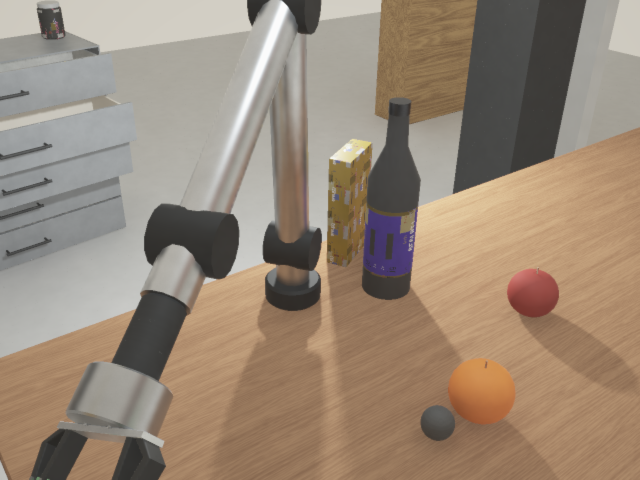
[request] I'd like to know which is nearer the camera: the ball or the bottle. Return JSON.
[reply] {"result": "ball"}
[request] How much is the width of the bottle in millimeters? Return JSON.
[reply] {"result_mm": 74}
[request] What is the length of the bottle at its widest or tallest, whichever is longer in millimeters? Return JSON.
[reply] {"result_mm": 306}
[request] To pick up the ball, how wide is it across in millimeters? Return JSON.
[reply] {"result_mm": 38}
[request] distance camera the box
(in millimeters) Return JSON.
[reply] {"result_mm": 1036}
